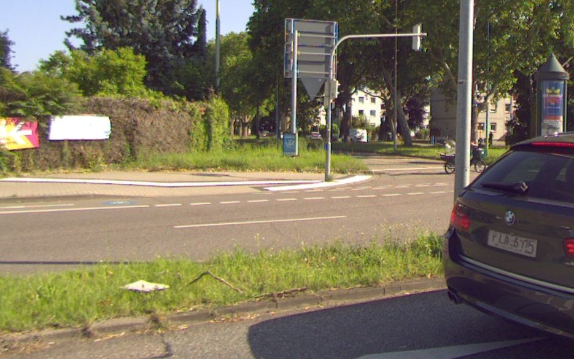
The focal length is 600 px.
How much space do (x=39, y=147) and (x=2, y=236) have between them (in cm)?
1108

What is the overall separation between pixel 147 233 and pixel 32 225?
2.03 m

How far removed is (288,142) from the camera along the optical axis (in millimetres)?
24816

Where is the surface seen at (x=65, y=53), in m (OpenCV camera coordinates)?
(-10.66, -5.94, 30.76)

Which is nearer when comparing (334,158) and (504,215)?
(504,215)

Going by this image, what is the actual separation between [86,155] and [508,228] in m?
17.9

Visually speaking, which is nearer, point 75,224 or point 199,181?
point 75,224

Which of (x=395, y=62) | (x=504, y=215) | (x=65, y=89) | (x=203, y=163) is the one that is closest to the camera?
(x=504, y=215)

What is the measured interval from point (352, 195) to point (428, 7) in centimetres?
2071

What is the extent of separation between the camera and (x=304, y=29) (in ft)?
81.5

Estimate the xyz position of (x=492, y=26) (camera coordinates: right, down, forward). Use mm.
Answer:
(19108, -13649, 53571)

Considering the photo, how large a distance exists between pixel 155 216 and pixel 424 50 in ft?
103

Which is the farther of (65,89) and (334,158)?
(334,158)

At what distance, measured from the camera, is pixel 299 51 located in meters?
25.1

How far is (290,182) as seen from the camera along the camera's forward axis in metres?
17.2

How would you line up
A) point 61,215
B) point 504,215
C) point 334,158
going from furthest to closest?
point 334,158 → point 61,215 → point 504,215

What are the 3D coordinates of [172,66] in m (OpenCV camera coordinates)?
(-6.31, -6.12, 34.51)

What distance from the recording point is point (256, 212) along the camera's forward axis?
33.9ft

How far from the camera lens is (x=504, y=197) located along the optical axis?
143 inches

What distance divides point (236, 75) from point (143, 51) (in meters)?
38.1

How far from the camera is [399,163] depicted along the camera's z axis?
26.1 meters

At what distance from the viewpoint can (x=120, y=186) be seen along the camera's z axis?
15107 millimetres

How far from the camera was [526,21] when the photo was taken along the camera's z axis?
32949 mm
